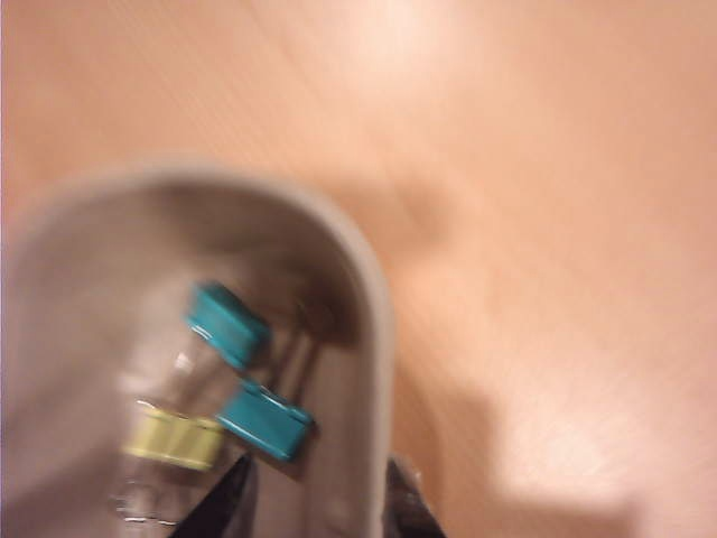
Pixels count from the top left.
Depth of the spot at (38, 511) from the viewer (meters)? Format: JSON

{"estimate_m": 0.149}

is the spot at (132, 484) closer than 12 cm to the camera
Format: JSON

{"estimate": false}

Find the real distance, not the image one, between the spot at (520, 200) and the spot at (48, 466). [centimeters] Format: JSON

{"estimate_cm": 16.4}

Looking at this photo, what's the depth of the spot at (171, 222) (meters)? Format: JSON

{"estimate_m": 0.149}

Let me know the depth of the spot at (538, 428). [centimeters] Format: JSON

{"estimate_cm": 15.5}

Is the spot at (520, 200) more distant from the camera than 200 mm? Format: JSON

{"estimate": false}

